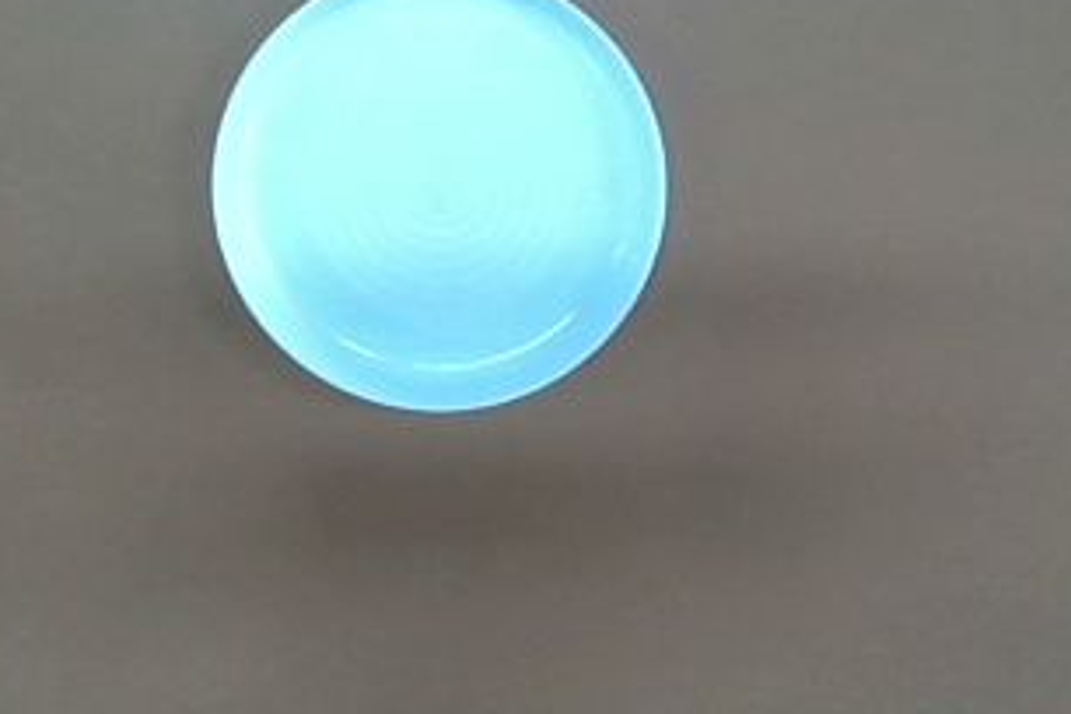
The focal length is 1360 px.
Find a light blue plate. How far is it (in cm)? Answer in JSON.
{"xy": [442, 152], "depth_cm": 56.4}
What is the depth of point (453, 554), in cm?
60.6
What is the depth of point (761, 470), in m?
0.600
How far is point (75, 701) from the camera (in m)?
0.619
